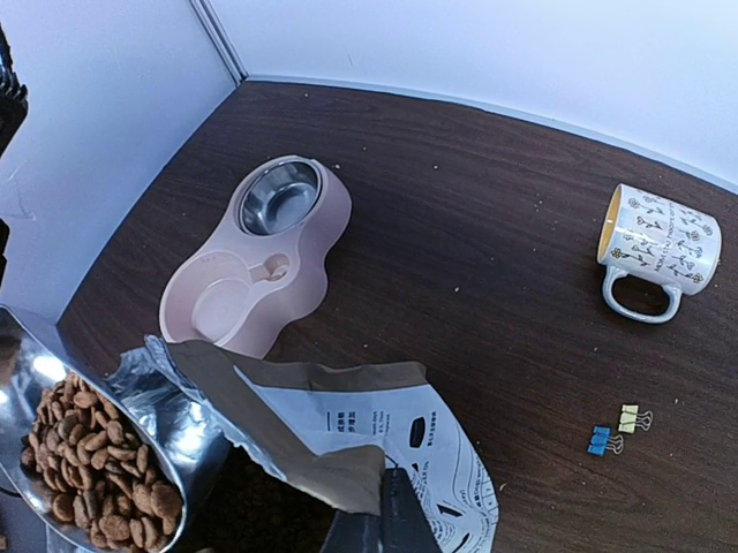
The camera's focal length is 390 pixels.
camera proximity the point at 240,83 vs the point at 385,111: point at 385,111
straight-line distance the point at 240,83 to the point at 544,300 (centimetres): 76
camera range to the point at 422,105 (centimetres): 57
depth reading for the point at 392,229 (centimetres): 46
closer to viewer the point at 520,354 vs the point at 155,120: point at 520,354
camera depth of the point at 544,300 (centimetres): 38
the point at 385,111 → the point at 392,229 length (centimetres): 23
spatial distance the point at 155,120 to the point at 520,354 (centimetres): 75
